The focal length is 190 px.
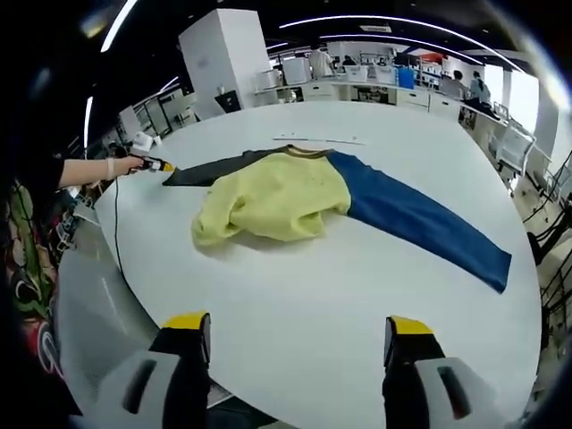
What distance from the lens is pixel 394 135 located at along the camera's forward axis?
46.4 centimetres

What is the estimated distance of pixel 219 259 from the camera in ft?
0.878

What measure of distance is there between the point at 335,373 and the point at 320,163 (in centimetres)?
37.3

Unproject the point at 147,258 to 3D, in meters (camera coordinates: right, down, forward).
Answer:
(-0.305, 0.060, 0.298)

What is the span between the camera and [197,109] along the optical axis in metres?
2.607

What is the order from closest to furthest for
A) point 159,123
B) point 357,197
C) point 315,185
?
point 357,197, point 315,185, point 159,123

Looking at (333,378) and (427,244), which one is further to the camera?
(427,244)

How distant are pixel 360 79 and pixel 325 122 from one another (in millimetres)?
1807

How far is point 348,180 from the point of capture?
327mm

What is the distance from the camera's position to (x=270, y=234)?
0.249 m

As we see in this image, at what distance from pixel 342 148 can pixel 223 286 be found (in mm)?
406

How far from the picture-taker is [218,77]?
6.647 ft

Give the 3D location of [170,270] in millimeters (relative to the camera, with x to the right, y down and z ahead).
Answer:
(-214, 70, 268)

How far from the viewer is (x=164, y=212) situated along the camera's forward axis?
400 millimetres

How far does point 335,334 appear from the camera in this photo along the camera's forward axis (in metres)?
0.173

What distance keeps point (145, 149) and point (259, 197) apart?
0.459 metres

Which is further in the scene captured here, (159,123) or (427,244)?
(159,123)
